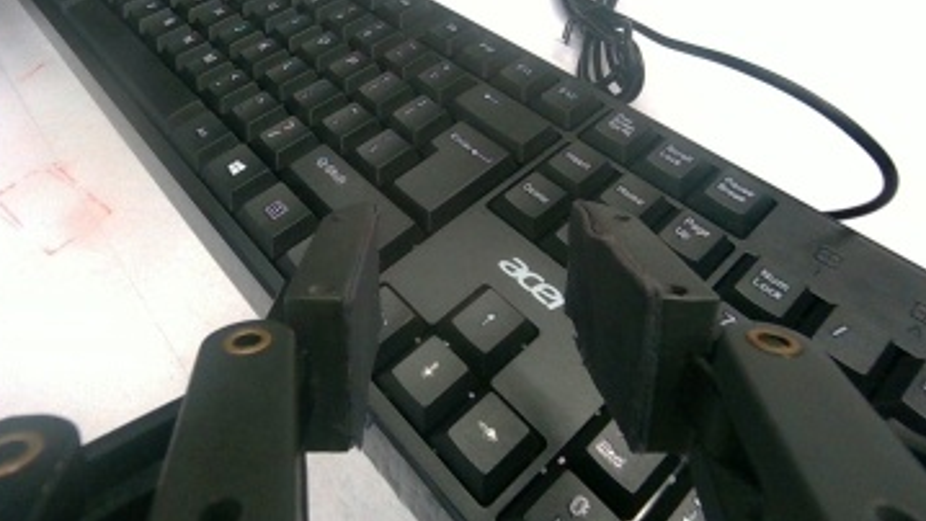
Looking through the camera, the arrow keys is about 130 mm away.
Edge to edge, the arrow keys spans 17 mm.
